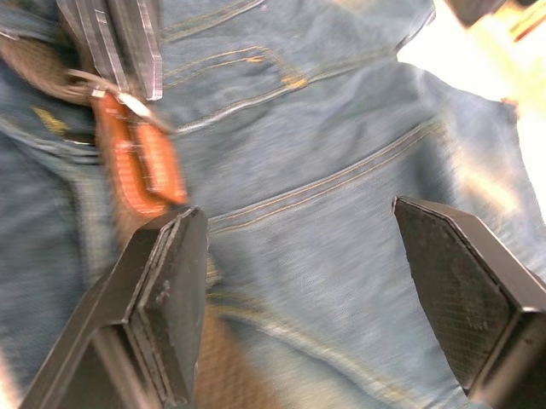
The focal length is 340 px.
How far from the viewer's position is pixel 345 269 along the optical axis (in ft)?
0.602

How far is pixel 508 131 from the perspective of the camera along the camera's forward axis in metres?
0.325

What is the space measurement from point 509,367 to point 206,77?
0.646 ft

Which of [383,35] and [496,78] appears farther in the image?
[496,78]

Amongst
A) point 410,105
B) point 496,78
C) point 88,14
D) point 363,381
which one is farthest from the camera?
point 496,78

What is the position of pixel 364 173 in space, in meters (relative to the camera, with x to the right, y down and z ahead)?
(0.058, -0.017, 0.215)

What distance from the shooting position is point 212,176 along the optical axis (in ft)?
0.561

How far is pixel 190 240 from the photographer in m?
0.079

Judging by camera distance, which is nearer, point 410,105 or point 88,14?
point 88,14

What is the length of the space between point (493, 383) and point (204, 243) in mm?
74

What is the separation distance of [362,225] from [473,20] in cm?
45.8

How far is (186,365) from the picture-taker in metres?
0.068

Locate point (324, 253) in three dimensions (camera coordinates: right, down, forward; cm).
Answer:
(2.7, 2.9, 18.2)

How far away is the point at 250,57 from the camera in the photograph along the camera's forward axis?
228 millimetres

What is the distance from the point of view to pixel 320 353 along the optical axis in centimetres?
15.9

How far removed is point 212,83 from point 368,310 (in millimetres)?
158

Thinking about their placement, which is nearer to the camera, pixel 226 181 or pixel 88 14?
pixel 88 14

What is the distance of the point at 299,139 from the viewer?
209mm

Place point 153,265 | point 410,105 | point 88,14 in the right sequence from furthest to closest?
point 410,105, point 88,14, point 153,265

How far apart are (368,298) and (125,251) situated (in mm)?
147

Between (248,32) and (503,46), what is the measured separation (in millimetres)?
400

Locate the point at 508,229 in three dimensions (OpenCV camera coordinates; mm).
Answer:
(161, 20, 231)

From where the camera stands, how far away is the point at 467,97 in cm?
32.2
